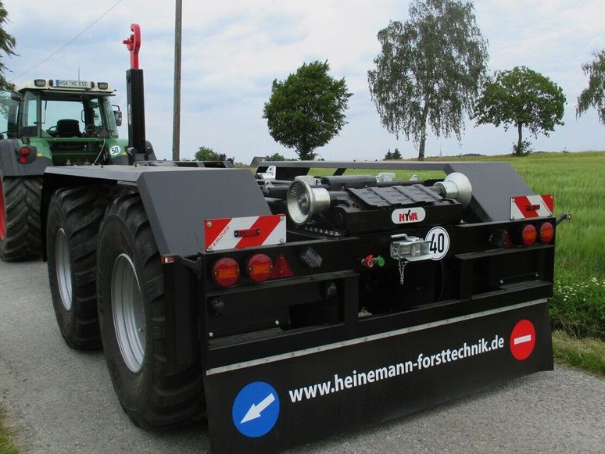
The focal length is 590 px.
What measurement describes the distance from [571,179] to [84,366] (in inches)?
483

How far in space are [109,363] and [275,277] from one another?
54.0 inches

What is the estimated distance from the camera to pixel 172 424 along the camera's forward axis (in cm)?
284

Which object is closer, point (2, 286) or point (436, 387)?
point (436, 387)

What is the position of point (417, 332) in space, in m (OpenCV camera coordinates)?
(0.59, 0.54, 3.03)

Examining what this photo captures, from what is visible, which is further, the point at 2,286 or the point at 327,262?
the point at 2,286

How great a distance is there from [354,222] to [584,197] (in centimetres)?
814

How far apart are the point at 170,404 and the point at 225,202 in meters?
0.97

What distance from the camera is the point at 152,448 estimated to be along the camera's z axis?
286cm

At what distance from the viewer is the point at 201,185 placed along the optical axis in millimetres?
2749

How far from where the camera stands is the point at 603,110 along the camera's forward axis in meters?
61.3

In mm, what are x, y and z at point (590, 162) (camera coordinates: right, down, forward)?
(11588, -2580, 23913)

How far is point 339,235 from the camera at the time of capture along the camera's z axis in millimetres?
2848

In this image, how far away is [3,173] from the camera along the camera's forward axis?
778cm

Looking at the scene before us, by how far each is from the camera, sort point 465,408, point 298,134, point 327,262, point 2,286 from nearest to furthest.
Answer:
1. point 327,262
2. point 465,408
3. point 2,286
4. point 298,134

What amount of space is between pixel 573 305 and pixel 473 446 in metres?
2.13

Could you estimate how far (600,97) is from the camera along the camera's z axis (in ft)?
202

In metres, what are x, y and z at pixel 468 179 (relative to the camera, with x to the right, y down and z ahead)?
(1.01, -0.29, 3.62)

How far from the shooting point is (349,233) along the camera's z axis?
282 centimetres

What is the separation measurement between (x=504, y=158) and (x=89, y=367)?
112 ft

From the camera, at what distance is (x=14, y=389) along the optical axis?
3594mm

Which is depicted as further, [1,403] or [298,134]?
[298,134]

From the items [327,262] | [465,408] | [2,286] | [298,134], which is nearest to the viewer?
[327,262]
